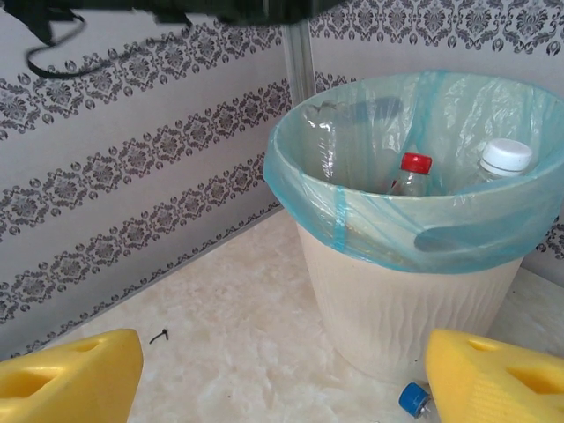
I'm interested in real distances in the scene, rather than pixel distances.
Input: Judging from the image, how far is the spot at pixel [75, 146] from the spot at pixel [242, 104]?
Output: 30.2 centimeters
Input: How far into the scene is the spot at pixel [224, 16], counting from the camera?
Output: 20.5 centimeters
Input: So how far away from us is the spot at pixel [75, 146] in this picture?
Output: 52.5 centimeters
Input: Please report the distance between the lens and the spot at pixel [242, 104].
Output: 67.3 centimeters
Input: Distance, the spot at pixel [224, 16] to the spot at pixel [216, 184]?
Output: 51.9 centimeters
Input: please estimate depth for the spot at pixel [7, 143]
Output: 47.1 centimeters
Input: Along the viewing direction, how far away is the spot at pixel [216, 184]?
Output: 71.2 centimeters
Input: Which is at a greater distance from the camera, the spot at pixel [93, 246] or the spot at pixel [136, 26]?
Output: the spot at pixel [93, 246]
